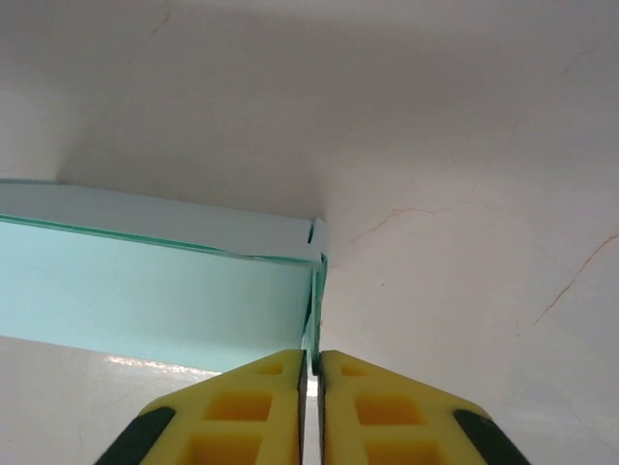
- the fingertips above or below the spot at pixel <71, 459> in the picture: above
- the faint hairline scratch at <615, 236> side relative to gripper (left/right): right
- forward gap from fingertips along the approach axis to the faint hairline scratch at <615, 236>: 11.9 cm
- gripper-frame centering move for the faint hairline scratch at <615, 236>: 16.9 cm to the right; 2.4 cm down
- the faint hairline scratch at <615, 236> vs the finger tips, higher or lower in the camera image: higher
